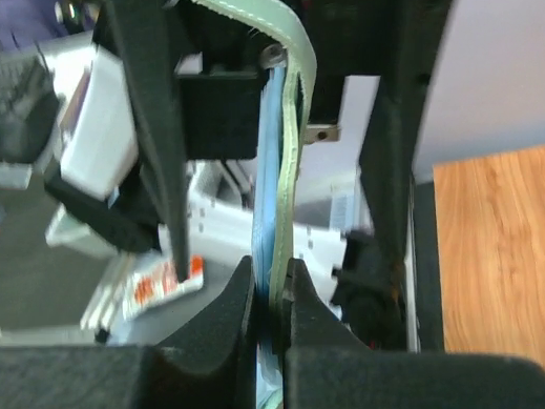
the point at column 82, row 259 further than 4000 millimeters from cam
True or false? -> False.
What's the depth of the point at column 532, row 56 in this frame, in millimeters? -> About 585 millimeters.
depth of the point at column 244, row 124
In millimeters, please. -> About 227 millimeters.
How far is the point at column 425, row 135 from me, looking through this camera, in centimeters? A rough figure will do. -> About 71 centimeters.
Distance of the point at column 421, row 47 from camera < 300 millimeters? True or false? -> True.
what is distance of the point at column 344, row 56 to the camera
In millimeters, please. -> About 204 millimeters.
